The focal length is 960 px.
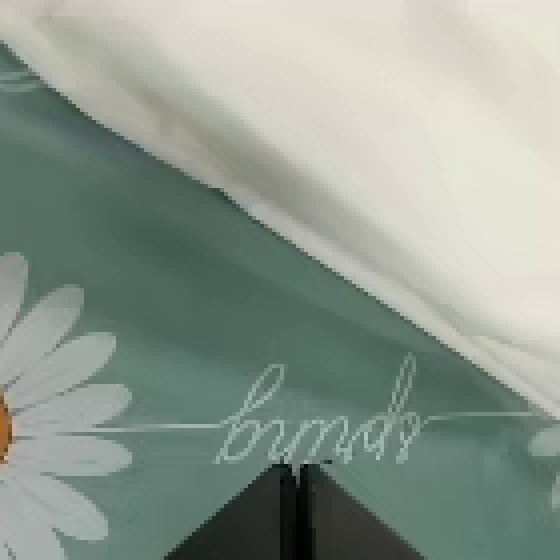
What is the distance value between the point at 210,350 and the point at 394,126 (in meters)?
0.12

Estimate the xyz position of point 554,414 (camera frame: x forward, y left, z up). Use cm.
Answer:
(43.9, -12.7, -6.2)

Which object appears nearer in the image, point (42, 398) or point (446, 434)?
point (42, 398)

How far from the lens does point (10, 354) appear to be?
306 mm

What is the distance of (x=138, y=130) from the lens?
33.9cm

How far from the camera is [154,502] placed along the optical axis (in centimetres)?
32.9

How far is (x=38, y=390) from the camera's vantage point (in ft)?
1.02

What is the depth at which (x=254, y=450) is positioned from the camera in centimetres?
35.2

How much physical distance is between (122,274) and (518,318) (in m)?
0.17

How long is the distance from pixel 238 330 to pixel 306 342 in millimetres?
30

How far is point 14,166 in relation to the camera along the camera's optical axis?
1.030 ft

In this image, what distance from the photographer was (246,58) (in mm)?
364

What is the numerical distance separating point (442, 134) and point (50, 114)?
160 millimetres

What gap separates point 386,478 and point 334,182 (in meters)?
0.12

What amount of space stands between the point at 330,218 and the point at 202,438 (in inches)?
3.88

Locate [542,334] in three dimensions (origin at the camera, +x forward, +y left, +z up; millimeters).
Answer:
(406, -112, -23)

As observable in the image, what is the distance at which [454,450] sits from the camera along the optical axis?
40.5 centimetres

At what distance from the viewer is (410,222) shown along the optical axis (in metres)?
0.38

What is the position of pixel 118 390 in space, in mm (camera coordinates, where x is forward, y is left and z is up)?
(325, 55, -37)

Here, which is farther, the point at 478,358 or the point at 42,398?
the point at 478,358
